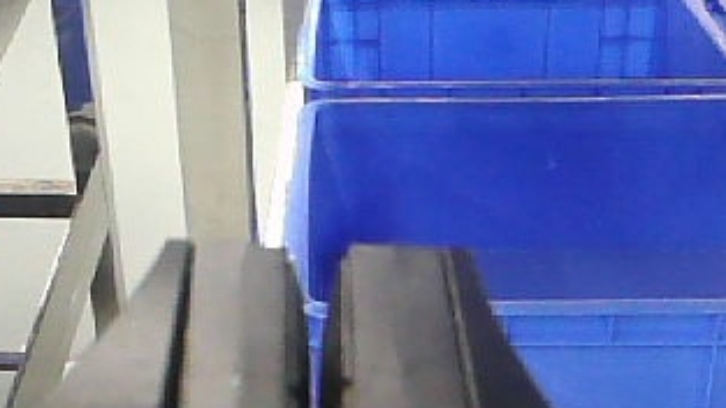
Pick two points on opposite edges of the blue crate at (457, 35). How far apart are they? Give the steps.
Physical span ≈ 41.3 cm
Opposite edges: (300, 37), (719, 33)
Span in pixels = √((719 − 300)² + (37 − 33)²) = 419 px
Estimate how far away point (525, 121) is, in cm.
101.3
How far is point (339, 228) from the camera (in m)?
1.055
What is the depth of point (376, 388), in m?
0.086
